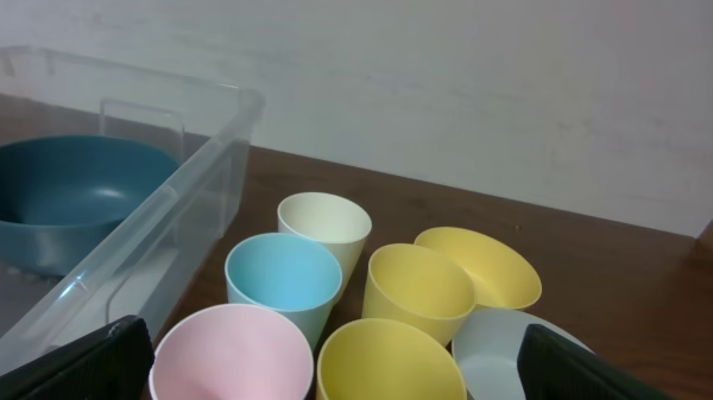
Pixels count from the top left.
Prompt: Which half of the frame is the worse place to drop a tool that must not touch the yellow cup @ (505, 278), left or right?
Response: right

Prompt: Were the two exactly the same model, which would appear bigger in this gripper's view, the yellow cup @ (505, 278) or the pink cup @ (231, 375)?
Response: the pink cup

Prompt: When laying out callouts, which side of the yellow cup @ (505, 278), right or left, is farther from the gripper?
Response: right

